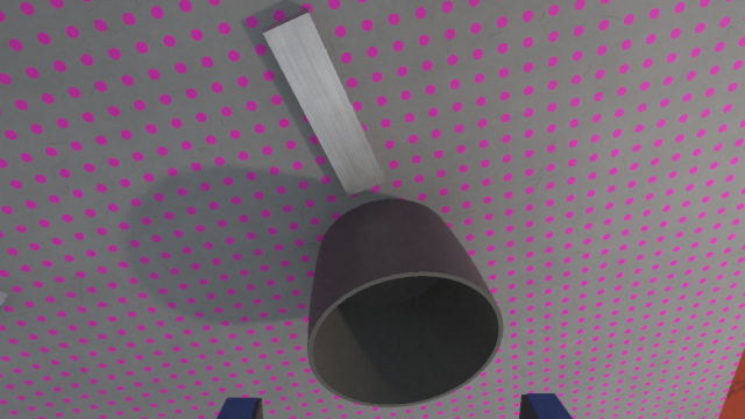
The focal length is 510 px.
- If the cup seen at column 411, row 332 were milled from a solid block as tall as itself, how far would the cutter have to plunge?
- 0.067 metres.
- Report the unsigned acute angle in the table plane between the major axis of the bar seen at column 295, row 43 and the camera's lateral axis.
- 68 deg.
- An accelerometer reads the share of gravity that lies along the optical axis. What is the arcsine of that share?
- 55 deg.
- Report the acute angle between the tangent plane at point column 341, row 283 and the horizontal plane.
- 87 deg.
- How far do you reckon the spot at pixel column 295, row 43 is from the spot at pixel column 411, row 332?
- 0.180 metres.
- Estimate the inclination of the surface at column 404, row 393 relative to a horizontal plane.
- 88 deg.
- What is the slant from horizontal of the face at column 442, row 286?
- 80 deg.
